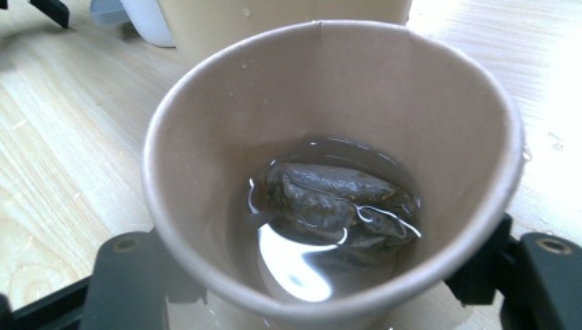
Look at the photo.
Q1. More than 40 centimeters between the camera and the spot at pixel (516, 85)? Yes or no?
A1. No

